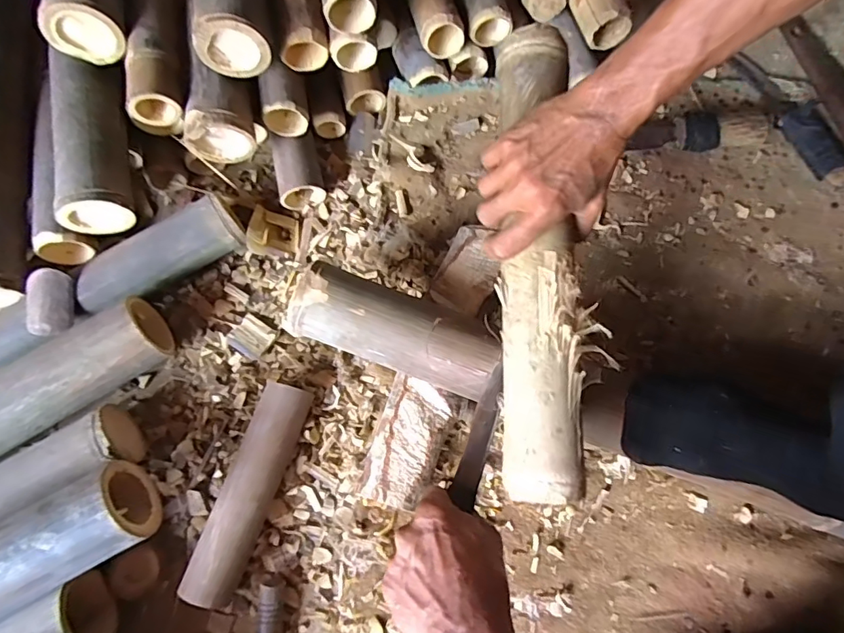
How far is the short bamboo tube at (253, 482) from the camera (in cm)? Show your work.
Endpoints: (293, 386), (198, 607)
Actual span ≈ 25.7 cm
Apparent span = sqrt((293 - 198)^2 + (607 - 386)^2) = 241 px
Focal length ≈ 510 px
Depth = focal length * actual span / apparent span = 510 * 25.7 / 241 = 54.4 cm
